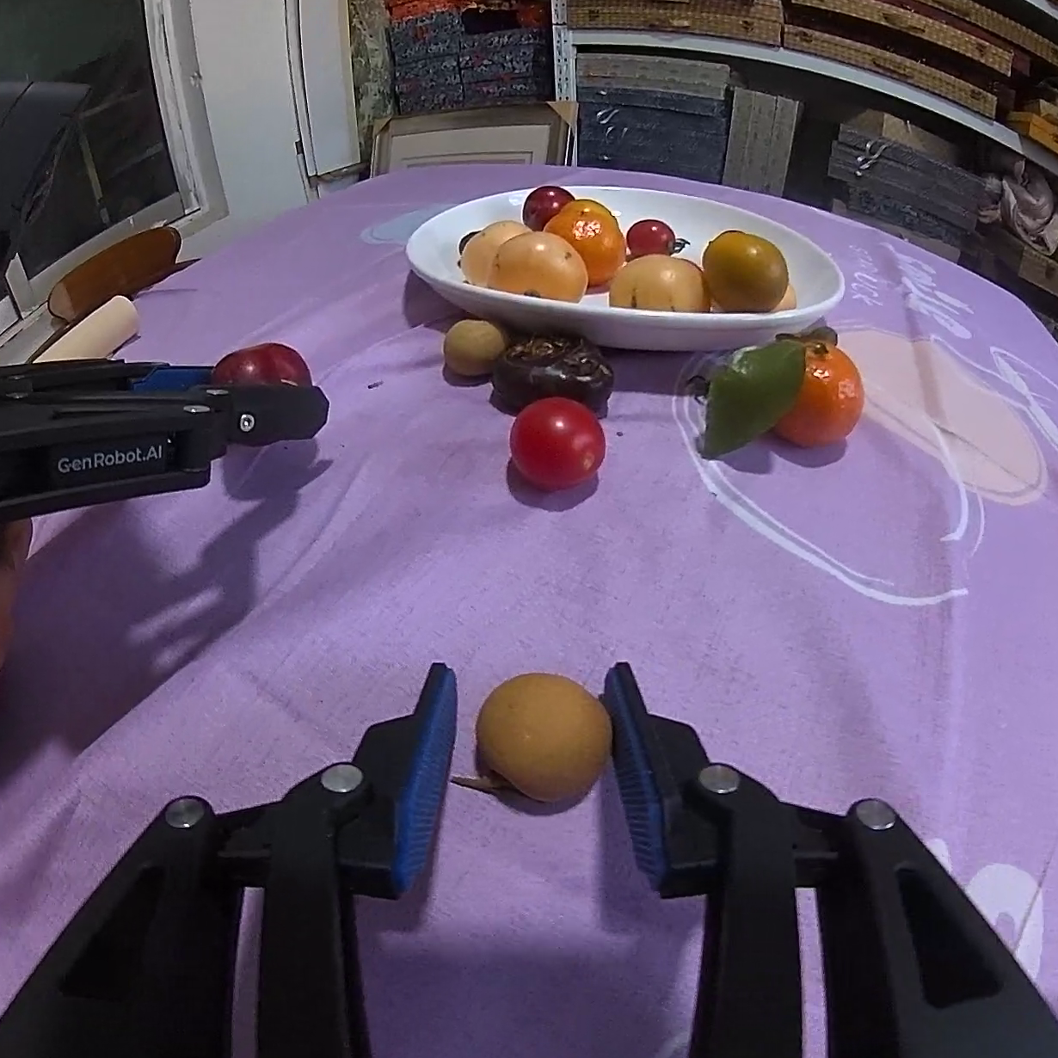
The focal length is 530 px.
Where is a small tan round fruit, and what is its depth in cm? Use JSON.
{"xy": [543, 747], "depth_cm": 10.1}
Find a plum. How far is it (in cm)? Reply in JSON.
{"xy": [259, 366], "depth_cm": 15.8}
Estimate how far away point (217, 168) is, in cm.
93.4
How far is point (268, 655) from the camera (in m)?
0.139
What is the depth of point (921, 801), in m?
0.099
